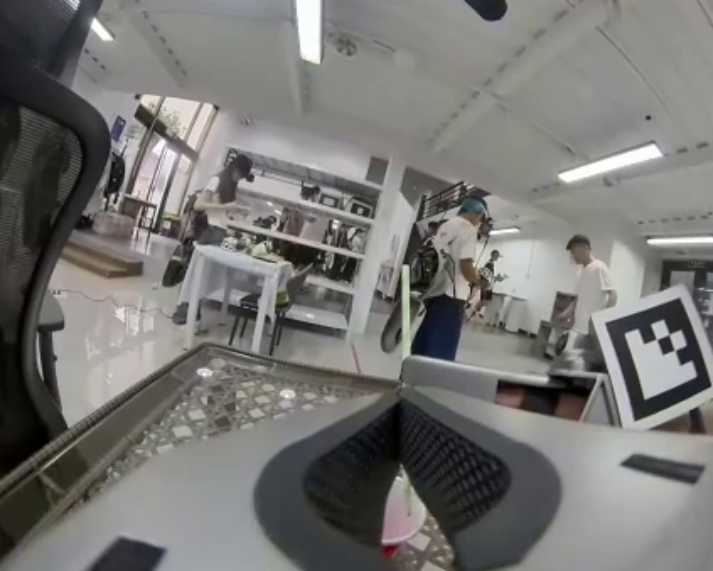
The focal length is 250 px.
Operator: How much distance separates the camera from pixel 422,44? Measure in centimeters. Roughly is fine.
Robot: 146 centimeters
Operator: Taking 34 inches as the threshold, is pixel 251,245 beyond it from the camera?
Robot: yes
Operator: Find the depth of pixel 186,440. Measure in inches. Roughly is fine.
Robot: 11 inches
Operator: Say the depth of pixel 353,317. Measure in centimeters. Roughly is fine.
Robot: 278 centimeters
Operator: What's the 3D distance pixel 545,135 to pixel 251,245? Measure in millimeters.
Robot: 3018 millimeters
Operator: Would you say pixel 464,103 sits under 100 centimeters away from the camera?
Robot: no
